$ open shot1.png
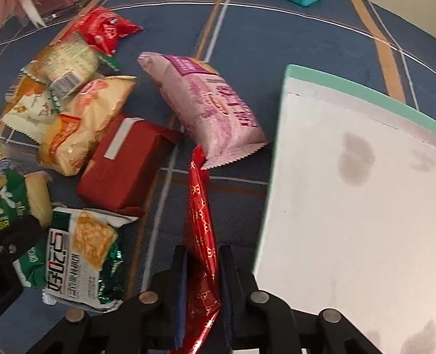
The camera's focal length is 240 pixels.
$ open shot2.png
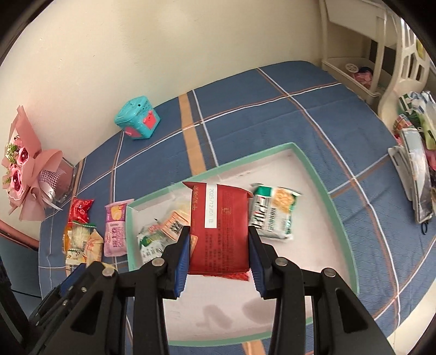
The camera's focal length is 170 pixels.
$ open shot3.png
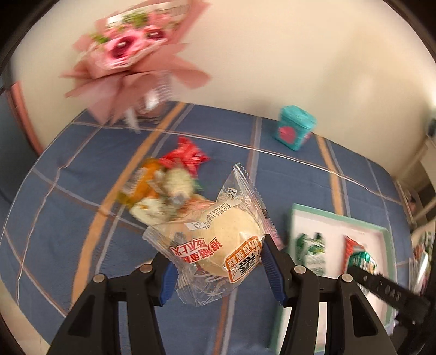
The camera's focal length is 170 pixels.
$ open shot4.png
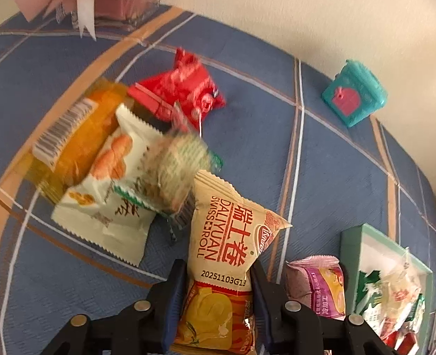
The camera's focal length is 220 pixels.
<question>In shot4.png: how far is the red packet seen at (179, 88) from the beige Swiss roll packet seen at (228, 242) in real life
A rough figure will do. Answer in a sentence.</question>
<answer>The vector from the beige Swiss roll packet seen at (228, 242) to the red packet seen at (179, 88) has a length of 4 in.</answer>
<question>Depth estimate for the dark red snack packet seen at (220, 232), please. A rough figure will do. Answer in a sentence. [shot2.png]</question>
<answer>The dark red snack packet seen at (220, 232) appears at a camera distance of 4 in.</answer>
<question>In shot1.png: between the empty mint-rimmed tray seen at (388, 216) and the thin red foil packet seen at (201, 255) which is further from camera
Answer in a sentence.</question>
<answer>Between the empty mint-rimmed tray seen at (388, 216) and the thin red foil packet seen at (201, 255), the more distant from the lens is the empty mint-rimmed tray.</answer>
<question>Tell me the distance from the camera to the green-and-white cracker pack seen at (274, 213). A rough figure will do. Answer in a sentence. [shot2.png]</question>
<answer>The camera depth at the green-and-white cracker pack seen at (274, 213) is 7 in.</answer>
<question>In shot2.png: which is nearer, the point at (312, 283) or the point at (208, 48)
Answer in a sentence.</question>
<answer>Between the point at (312, 283) and the point at (208, 48), the one closer to the camera is the point at (312, 283).</answer>
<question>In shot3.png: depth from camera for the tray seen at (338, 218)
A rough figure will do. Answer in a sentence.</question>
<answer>The camera depth at the tray seen at (338, 218) is 10 in.</answer>
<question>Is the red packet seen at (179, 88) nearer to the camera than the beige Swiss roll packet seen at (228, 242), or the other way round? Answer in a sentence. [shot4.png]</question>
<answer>Of the beige Swiss roll packet seen at (228, 242) and the red packet seen at (179, 88), the shallower in depth is the beige Swiss roll packet.</answer>
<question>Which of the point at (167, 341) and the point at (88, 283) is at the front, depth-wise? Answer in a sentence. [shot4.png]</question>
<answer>Between the point at (88, 283) and the point at (167, 341), the nearer to the camera turns out to be the point at (167, 341).</answer>
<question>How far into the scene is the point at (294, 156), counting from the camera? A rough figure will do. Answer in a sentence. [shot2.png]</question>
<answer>Measured from the camera, the point at (294, 156) is 9 in away.</answer>
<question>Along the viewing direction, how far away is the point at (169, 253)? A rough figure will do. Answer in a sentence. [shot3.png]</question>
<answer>The estimated depth of the point at (169, 253) from the camera is 3 in.</answer>
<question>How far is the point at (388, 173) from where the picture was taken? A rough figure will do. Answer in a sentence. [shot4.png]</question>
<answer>The distance between the lens and the point at (388, 173) is 11 in.</answer>
